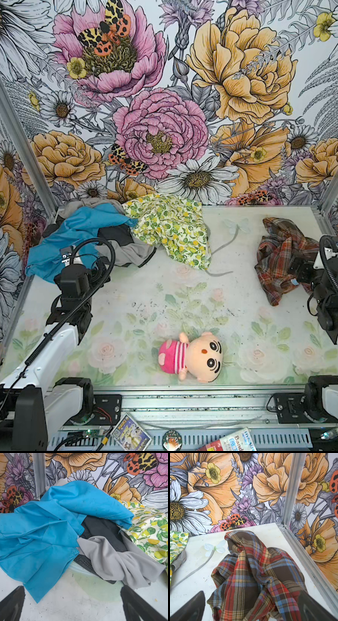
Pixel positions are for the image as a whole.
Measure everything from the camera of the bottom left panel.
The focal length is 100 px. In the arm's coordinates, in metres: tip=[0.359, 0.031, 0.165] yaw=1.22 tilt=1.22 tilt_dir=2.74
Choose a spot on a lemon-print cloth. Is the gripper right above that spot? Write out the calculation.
Lemon-print cloth: pixel (164, 545)
Spot straight below the gripper: (62, 615)
Gap right in the image ~ 0.224 m
Gap up in the image ~ 0.112 m
Image right, in the arm's axes = (cos(yaw), sin(yaw)) = (cos(1.22), sin(1.22)) = (0.344, 0.939)
Image up, in the arm's axes = (-sin(yaw), cos(yaw)) = (-0.939, 0.344)
Move = gap right * image right + gap up * image up = 0.224 * (0.344, 0.939) + 0.112 * (-0.939, 0.344) = (-0.028, 0.249) m
Target = tip + move = (0.359, 0.031) + (-0.028, 0.249) = (0.331, 0.280) m
Distance to move = sqrt((-0.028)**2 + 0.249**2) = 0.251 m
Lined up (within 0.02 m)? 0.251 >= 0.02, so no
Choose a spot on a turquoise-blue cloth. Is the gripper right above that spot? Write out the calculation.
Turquoise-blue cloth: pixel (42, 535)
Spot straight below the gripper: (62, 615)
Gap right in the image ~ -0.066 m
Gap up in the image ~ 0.157 m
Image right, in the arm's axes = (cos(yaw), sin(yaw)) = (cos(1.22), sin(1.22)) = (0.344, 0.939)
Image up, in the arm's axes = (-sin(yaw), cos(yaw)) = (-0.939, 0.344)
Move = gap right * image right + gap up * image up = -0.066 * (0.344, 0.939) + 0.157 * (-0.939, 0.344) = (-0.170, -0.008) m
Target = tip + move = (0.359, 0.031) + (-0.170, -0.008) = (0.189, 0.023) m
Distance to move = sqrt((-0.170)**2 + (-0.008)**2) = 0.170 m
Lined up (within 0.02 m)? 0.170 >= 0.02, so no
